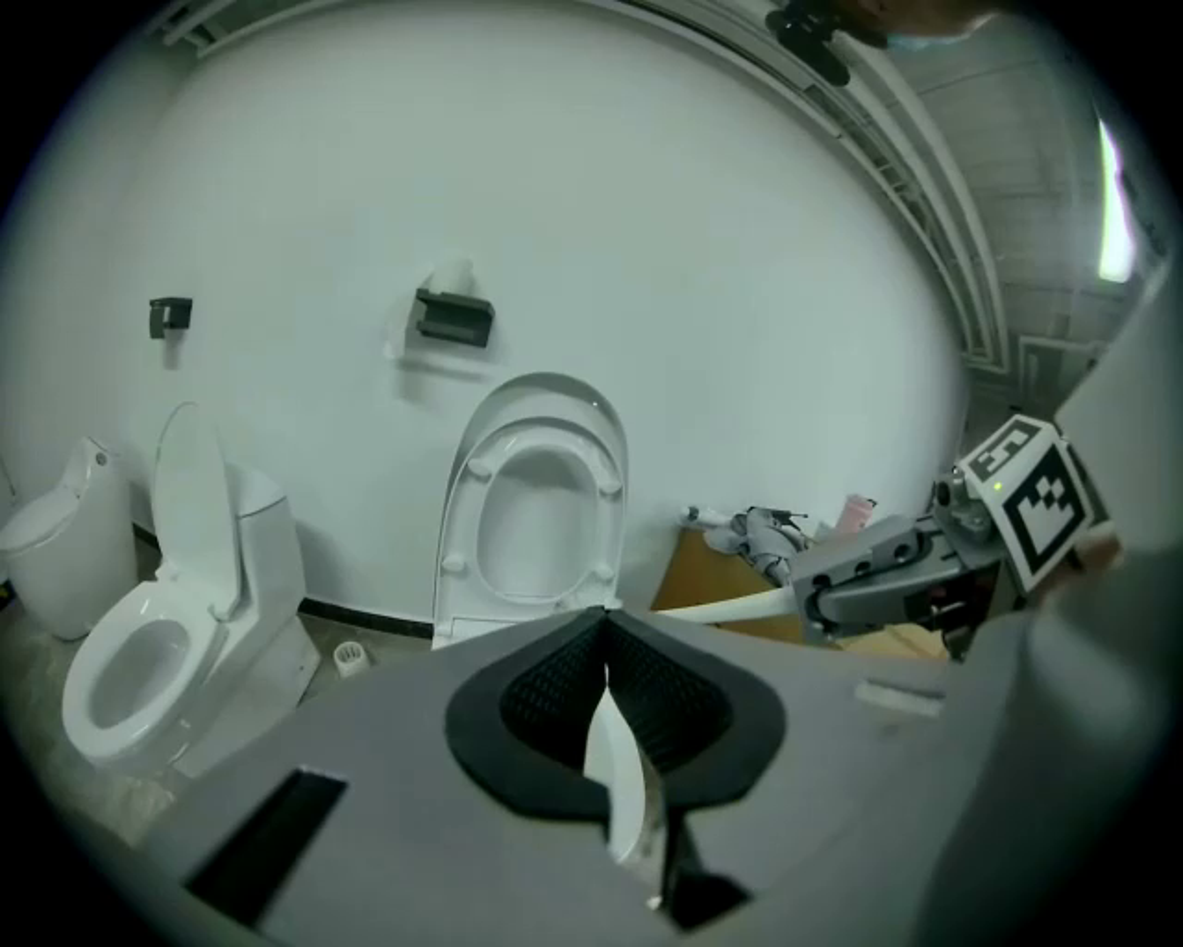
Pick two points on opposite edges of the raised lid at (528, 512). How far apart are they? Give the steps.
Actual size: about 34.7 cm
Edges: (445, 507), (624, 519)
Size in pixels = sqrt((624 - 445)^2 + (519 - 507)^2) = 179 px
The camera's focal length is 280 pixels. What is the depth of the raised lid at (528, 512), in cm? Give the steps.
Distance = focal length * actual size / size in pixels = 280 * 34.7 / 179 = 54.3 cm
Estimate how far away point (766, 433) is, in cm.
88.9
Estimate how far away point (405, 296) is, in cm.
56.3
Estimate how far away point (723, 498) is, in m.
0.92
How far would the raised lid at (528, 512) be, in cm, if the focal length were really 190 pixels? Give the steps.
Distance = focal length * actual size / size in pixels = 190 * 34.7 / 179 = 36.8 cm
